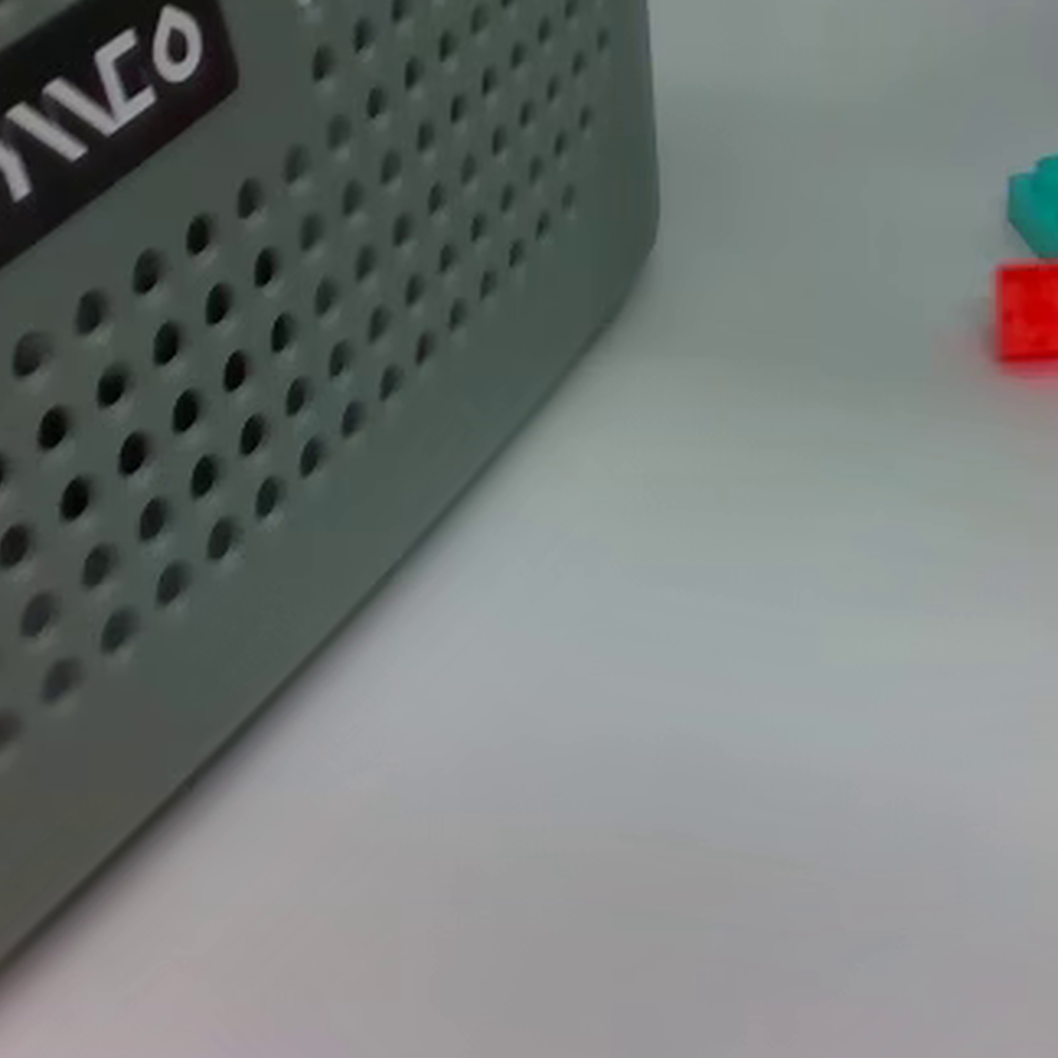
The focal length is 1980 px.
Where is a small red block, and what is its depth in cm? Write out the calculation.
Position in the image: (1043, 298)
Edge pixels: (1044, 262), (1044, 357)
Size in pixels = 357 - 262 = 95 px
Physical size ~ 1.7 cm
Depth = focal length * physical size / size in pixels = 1980 * 1.7 / 95 = 35.4 cm
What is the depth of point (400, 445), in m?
0.300
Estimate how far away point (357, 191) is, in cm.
27.8
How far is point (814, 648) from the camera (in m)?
0.293
